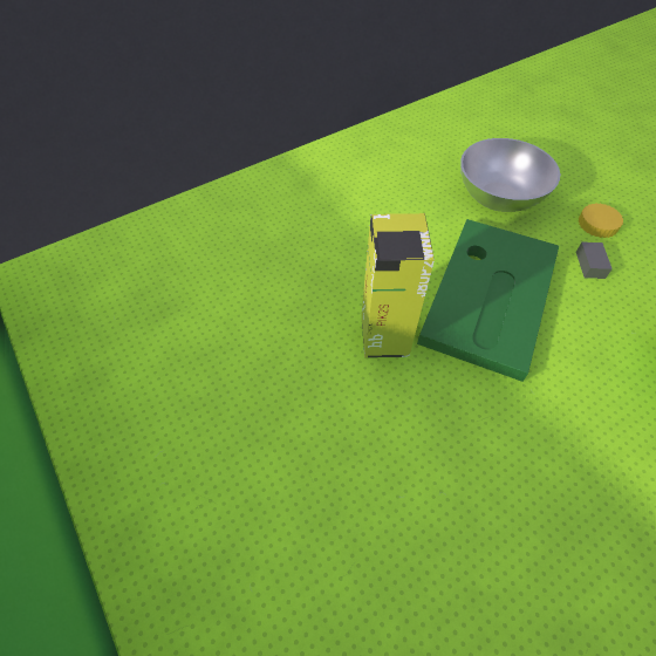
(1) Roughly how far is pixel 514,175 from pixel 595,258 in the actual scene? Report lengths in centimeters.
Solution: 18.1 cm.
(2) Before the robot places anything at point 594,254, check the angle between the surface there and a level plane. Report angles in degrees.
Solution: 0 deg.
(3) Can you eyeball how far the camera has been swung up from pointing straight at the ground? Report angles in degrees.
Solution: 35 deg.
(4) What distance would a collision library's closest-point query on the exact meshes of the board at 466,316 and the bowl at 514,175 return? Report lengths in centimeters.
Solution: 2.8 cm.
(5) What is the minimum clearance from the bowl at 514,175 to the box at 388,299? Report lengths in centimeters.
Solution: 19.7 cm.
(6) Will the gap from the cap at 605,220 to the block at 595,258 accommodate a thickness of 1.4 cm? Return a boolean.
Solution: True
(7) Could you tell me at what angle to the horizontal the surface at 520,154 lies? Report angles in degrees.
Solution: 68 deg.
